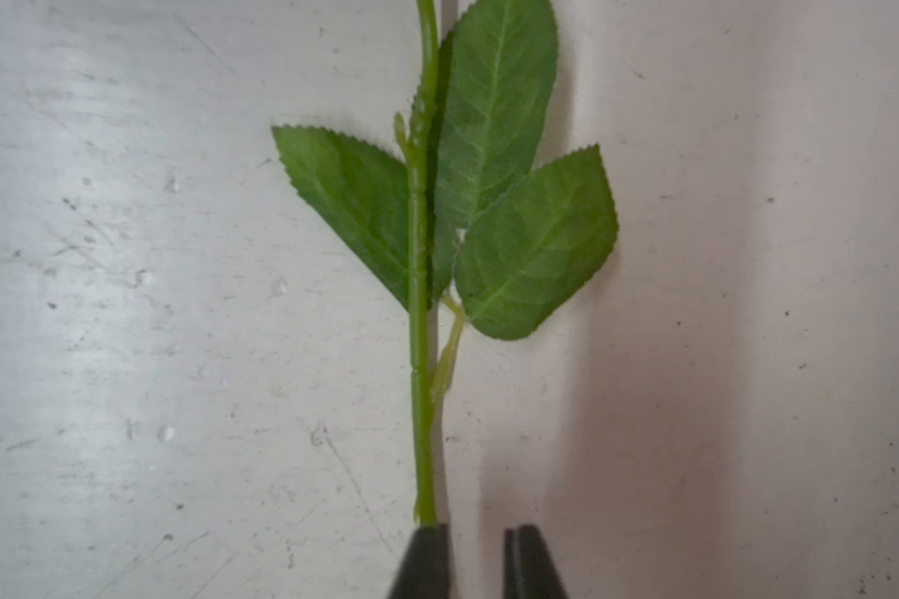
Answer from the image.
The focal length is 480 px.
Is the stem at (415, 152) within 0.04 metres of the gripper's line of approach? Write 1 for yes and 0 for no. 0
Along the approach direction, how far must the gripper still advance to reach the stem at (415, 152)? 0.059 metres
